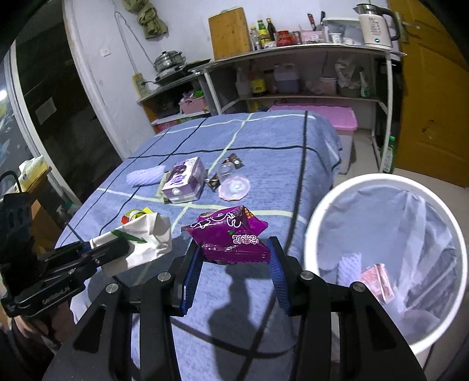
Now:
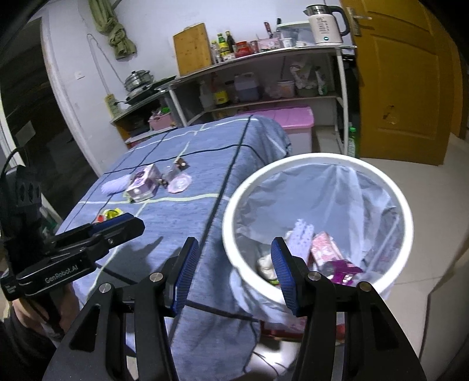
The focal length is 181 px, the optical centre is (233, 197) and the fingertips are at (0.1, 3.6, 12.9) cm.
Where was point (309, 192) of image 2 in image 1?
[377, 215]
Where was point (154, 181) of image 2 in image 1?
[199, 181]
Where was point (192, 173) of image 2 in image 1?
[249, 175]
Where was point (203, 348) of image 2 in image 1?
out of view
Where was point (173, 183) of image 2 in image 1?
[226, 186]
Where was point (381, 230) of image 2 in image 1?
[435, 267]
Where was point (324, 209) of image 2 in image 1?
[385, 236]
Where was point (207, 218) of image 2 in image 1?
[283, 246]
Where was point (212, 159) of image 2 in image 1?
[275, 161]
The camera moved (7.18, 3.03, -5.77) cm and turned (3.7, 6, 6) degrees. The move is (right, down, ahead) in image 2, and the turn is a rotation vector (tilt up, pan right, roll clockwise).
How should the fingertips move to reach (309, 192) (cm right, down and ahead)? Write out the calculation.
Match in image 1: (377, 215)
Lens distortion: too large to triangulate
Depth ≈ 29.4 cm
Right of the camera ≈ 13.3 cm
Down from the camera ≈ -0.9 cm
From the fingertips = (right, down, depth) − fingertips = (13.3, -0.9, 29.4) − (0.1, 3.6, 12.9) = (13.2, -4.5, 16.5) cm
Between the fingers? no
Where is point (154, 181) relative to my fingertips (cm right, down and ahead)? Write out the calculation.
Match in image 1: (199, 181)
Lens distortion: too large to triangulate
Depth ≈ 33.2 cm
Right of the camera ≈ -15.5 cm
Down from the camera ≈ -3.1 cm
From the fingertips = (right, down, depth) − fingertips = (-15.5, -3.1, 33.2) − (0.1, 3.6, 12.9) = (-15.6, -6.7, 20.3) cm
Between the fingers? no
